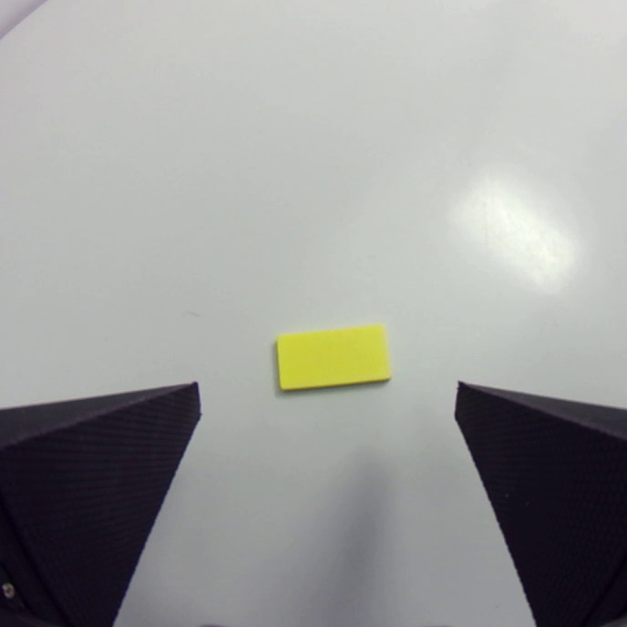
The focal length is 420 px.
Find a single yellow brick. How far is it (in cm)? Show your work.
Pixel: (334, 355)
Edge pixels: (277, 363), (388, 352)
Apparent span = √((388 − 277)² + (363 − 352)²) = 112 px
True span ≈ 4.2 cm
Depth = focal length × true span ÷ apparent span = 420 × 4.2 ÷ 112 = 15.8 cm
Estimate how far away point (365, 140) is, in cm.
18.8
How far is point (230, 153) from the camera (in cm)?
19.2
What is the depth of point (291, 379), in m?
0.153
